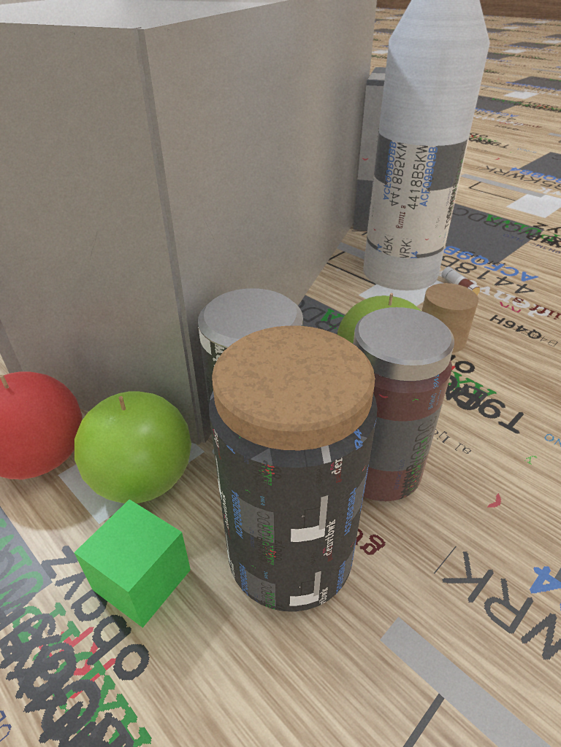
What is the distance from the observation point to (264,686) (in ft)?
0.87

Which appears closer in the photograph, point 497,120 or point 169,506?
point 169,506

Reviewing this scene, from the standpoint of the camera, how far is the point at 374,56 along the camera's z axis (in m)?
1.83

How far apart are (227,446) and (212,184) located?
0.18 meters

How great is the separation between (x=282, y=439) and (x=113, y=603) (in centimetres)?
17.3

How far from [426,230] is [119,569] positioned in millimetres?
431

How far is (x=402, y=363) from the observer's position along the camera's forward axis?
0.27 meters

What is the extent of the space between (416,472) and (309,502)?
5.38 inches

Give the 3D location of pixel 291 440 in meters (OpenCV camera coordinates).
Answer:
(0.004, 0.027, 0.201)

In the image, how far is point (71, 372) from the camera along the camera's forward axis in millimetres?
397

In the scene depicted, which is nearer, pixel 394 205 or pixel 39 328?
pixel 39 328

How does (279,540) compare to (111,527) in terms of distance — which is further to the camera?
(111,527)

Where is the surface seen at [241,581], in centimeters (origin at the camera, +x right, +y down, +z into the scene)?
(-2.3, 12.0, 29.1)

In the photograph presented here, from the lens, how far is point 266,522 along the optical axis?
0.770 feet

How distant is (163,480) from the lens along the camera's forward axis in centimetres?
32.4

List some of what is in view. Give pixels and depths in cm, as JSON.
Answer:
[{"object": "cylinder", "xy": [452, 309], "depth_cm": 45.1}, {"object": "jar", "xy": [292, 460], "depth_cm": 20.7}]

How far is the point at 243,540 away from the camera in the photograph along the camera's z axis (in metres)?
0.26

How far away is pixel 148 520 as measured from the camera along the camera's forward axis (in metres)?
0.29
